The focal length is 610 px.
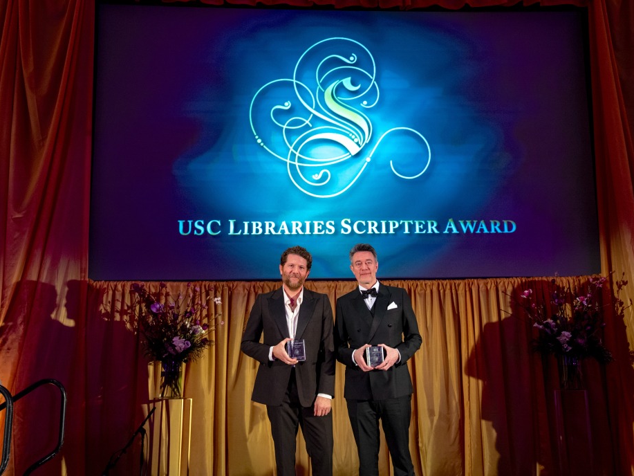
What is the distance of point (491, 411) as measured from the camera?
539 cm

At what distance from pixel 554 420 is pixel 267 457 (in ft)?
8.42

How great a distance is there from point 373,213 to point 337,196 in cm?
38

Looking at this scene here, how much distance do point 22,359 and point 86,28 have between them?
3.13m

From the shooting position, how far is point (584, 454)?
4952 mm

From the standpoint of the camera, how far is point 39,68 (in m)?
5.79

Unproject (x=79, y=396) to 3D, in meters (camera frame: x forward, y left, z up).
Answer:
(5.25, 2.02, -1.35)

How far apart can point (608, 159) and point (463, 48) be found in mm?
1798

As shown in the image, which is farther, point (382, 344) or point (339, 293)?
point (339, 293)

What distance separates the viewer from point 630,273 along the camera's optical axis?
5506mm

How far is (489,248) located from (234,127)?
2.72m

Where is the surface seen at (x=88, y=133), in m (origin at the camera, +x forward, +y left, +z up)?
(5.76, 2.14, 0.98)

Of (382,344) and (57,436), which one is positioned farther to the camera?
(57,436)

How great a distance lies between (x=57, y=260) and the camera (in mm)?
5468

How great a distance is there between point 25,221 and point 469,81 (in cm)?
440

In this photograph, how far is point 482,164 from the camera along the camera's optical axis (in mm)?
5935

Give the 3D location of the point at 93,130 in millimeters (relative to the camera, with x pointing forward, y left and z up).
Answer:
(5914, 2146, 1034)

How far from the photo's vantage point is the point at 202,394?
5.32 metres

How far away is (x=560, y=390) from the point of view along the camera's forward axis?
16.7 ft

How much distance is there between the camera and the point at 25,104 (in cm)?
572

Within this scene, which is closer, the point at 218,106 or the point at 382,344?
the point at 382,344
